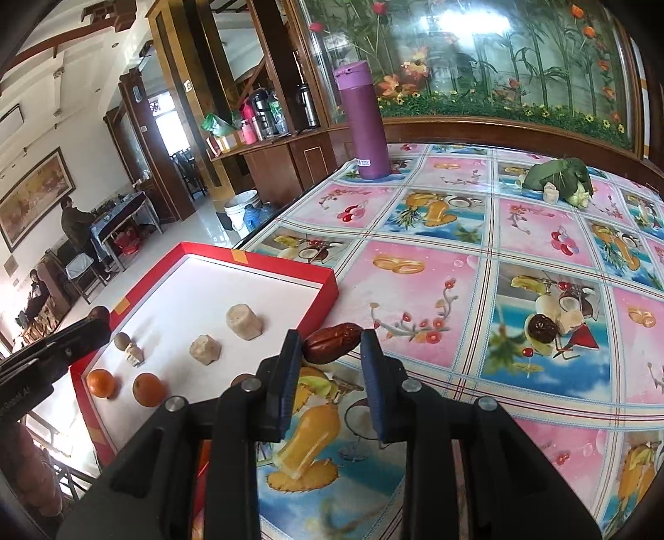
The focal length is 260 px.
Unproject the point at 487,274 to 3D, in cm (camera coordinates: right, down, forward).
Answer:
(14.7, 0.0, 20.5)

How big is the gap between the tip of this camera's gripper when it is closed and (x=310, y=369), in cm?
6.7

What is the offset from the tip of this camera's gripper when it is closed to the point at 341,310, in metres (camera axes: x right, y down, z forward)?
(0.010, -0.004, 0.093)

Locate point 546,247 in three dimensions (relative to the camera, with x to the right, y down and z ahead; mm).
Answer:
(239, -29, 204)

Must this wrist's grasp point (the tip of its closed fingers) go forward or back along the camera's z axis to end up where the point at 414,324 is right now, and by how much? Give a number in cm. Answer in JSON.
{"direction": "forward", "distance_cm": 6.2}

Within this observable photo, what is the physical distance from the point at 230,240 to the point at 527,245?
7.481 ft

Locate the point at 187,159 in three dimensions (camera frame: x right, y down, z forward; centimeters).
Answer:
(-239.3, -193.0, 353.4)

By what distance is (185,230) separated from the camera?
2839 millimetres

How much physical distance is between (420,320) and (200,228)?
3.026 m

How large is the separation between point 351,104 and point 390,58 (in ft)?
3.192

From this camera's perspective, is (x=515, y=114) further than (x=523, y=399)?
Yes

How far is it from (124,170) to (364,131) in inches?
202.75

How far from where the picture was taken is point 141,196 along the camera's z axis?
2.753 meters

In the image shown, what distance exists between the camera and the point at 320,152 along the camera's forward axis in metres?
1.377

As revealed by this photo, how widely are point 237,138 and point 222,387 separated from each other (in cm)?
193.3

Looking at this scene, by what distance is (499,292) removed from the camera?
0.610 feet

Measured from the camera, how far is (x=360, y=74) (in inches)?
12.56

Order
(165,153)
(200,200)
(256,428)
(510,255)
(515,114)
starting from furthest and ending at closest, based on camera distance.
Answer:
(200,200) > (165,153) > (515,114) > (510,255) > (256,428)

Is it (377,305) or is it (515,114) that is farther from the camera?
(515,114)

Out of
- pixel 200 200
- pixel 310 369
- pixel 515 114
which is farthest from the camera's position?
pixel 200 200

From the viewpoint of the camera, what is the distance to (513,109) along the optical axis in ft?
2.490

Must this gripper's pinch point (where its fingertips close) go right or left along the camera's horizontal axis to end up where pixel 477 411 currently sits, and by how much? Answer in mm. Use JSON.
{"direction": "right", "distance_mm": 44}

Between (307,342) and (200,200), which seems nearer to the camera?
(307,342)

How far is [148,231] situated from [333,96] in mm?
3627

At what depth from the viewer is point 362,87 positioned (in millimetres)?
335

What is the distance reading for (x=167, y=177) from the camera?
2.889 m

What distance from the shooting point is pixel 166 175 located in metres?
2.862
